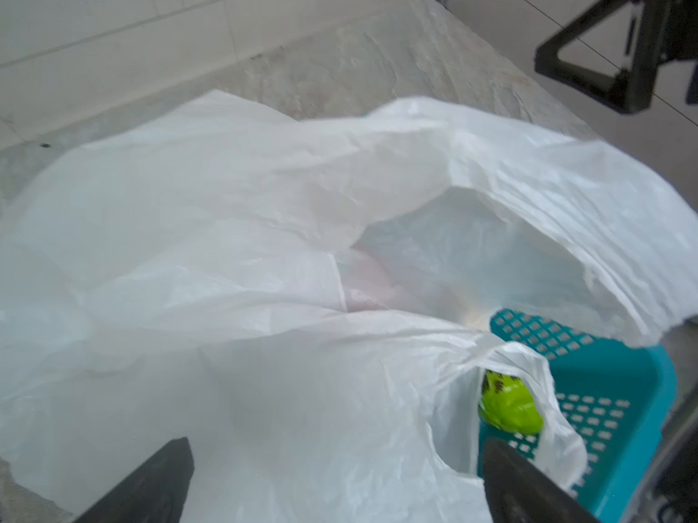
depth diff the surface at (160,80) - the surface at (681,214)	341 millimetres
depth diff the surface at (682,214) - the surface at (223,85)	-344 millimetres
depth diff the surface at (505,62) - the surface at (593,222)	443 millimetres
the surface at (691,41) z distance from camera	183 millimetres
